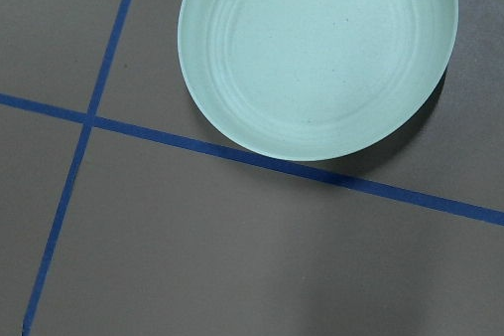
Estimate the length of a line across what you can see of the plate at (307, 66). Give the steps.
Physical size: about 21.3 cm
Edge pixels: (182, 67), (444, 67)
Size in pixels = 444 - 182 = 262 px
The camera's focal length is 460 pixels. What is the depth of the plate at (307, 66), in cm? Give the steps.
Distance = focal length * physical size / size in pixels = 460 * 21.3 / 262 = 37.4 cm
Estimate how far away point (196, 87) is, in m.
0.38
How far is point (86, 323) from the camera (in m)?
0.41
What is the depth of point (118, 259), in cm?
41.1
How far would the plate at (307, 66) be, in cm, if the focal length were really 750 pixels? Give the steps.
Distance = focal length * physical size / size in pixels = 750 * 21.3 / 262 = 61.0 cm
